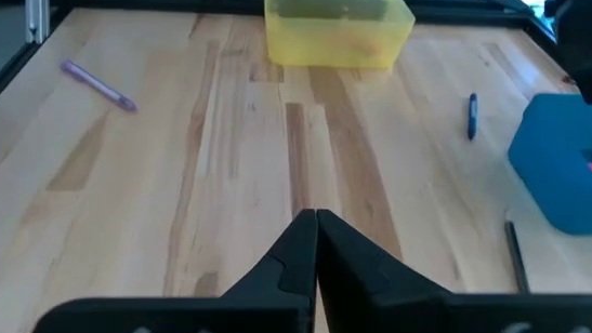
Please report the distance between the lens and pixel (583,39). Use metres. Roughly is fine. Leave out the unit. 0.27
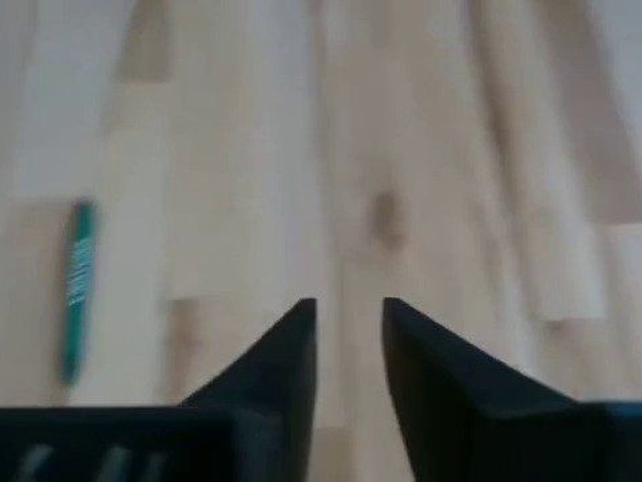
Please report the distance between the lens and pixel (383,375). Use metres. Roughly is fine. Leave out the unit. 0.20
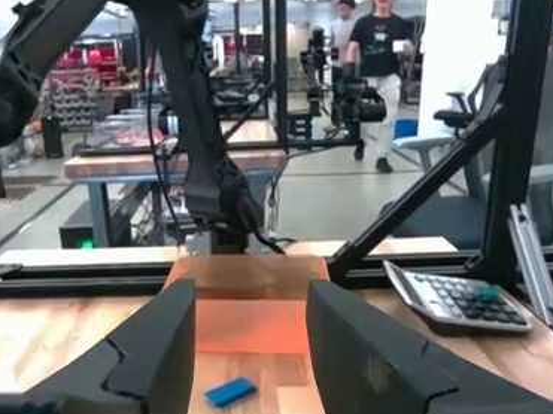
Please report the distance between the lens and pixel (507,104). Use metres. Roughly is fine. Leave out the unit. 0.62
